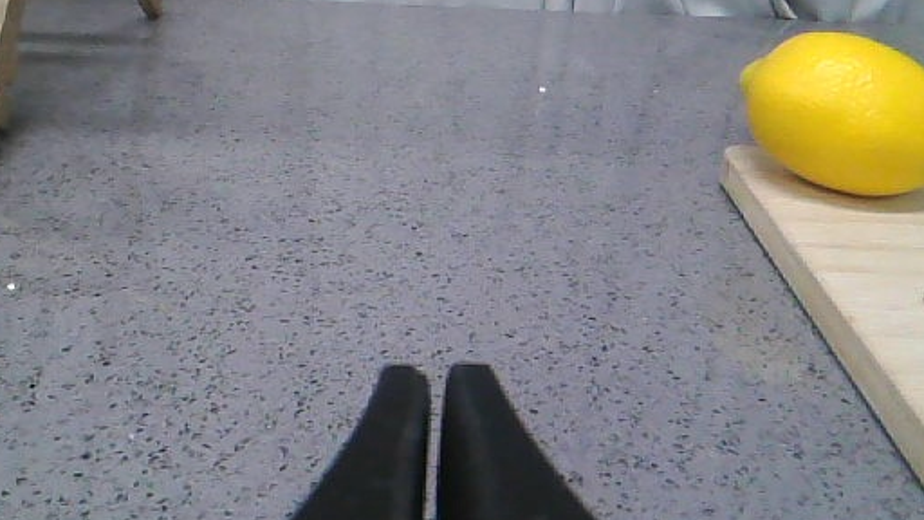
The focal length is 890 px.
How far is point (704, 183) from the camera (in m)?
0.436
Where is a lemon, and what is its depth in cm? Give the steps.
Position in the image: (843, 107)
Edge pixels: (852, 35), (852, 192)
Span in pixels = 192 − 35 = 157 px
Real span ≈ 6.5 cm
Depth = focal length × real span / span in pixels = 890 × 6.5 / 157 = 36.8 cm
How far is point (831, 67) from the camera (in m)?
0.363
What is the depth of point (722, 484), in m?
0.251
